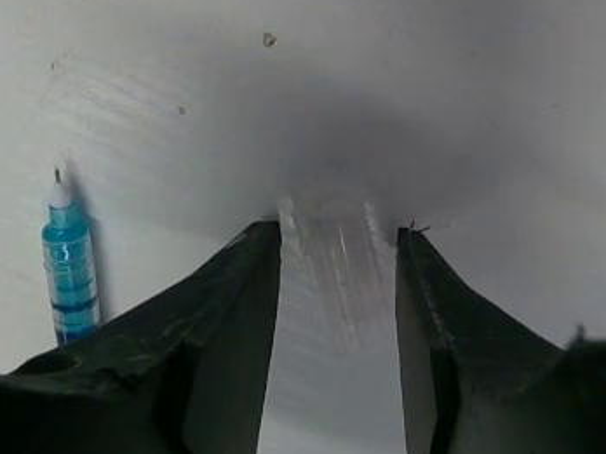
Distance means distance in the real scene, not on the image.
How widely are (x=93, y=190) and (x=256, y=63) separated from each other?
0.145ft

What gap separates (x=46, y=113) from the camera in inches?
5.36

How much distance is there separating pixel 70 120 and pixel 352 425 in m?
0.10

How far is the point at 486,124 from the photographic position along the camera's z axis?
0.454 feet

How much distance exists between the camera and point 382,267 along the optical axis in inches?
6.19

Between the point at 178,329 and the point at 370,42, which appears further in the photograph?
the point at 370,42

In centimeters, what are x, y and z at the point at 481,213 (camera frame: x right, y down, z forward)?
(4.0, -0.3, 15.0)

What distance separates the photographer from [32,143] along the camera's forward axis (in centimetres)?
14.0

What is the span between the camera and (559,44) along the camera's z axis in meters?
0.13

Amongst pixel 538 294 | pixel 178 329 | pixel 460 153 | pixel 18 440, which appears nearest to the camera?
pixel 18 440

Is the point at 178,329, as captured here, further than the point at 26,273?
No

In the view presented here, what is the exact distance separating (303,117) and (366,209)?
26 mm

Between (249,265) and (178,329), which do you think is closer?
(178,329)

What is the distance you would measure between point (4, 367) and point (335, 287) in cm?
8.1

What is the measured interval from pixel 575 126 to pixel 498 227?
0.03 metres

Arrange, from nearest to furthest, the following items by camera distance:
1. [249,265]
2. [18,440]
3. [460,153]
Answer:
[18,440]
[249,265]
[460,153]

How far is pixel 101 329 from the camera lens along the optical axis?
0.09 meters

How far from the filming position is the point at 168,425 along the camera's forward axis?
0.07m

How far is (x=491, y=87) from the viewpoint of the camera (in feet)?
0.44

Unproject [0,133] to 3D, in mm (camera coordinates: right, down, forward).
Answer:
(-59, -19, 138)

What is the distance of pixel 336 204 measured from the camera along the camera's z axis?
0.15 metres

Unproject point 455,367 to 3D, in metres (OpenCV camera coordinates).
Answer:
(0.016, 0.015, 0.073)

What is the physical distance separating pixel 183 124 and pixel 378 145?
4.0 cm
